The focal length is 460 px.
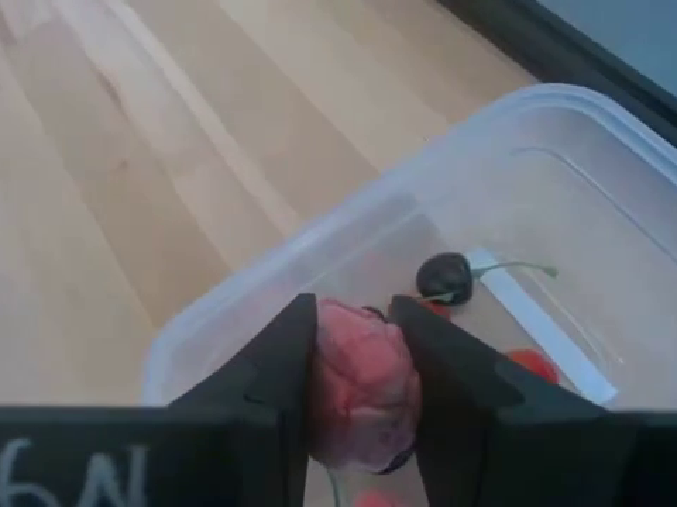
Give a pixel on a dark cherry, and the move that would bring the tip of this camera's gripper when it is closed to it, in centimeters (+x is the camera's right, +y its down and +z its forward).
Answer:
(443, 275), offset (4.1, -0.9, 8.7)

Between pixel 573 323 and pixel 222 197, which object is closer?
pixel 573 323

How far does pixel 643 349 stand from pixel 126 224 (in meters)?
0.256

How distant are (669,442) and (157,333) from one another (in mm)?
222

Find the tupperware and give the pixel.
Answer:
[593, 183]

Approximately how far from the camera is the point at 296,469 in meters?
0.080

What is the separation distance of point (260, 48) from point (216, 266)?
0.141 metres

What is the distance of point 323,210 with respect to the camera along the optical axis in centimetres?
23.6

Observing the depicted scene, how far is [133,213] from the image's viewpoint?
249 millimetres

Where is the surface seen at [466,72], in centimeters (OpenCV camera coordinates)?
(6.9, -9.9, 25.2)

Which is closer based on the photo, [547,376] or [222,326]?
[222,326]

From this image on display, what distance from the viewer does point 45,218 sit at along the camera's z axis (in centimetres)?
25.5

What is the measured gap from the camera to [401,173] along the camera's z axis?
15.1 cm

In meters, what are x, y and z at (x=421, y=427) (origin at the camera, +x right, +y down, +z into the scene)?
(0.016, 0.033, 0.089)

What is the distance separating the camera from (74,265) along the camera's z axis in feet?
0.797

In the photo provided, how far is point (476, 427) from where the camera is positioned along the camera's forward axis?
0.066 m

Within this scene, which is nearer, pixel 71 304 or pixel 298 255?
pixel 298 255

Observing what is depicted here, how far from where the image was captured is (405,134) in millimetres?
244

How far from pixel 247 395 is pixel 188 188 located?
0.208m
